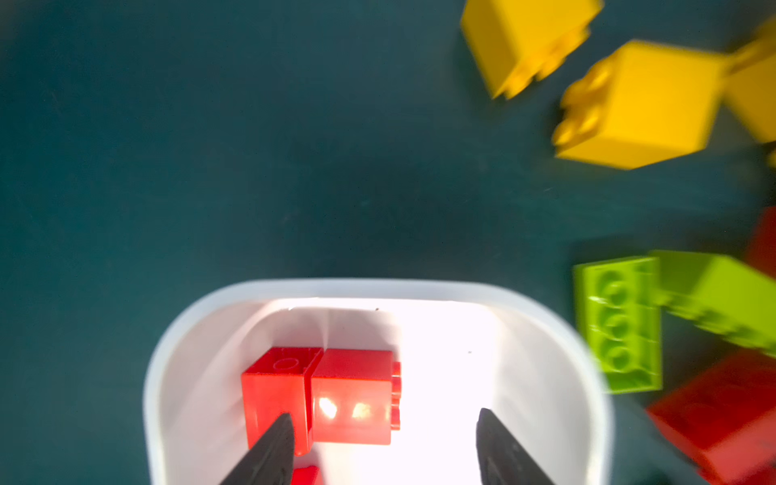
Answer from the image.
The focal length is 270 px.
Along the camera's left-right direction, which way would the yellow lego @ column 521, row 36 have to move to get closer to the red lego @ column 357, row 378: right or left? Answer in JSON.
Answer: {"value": "left"}
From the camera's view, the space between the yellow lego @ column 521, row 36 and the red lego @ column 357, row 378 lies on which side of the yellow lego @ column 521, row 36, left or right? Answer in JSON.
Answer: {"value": "left"}
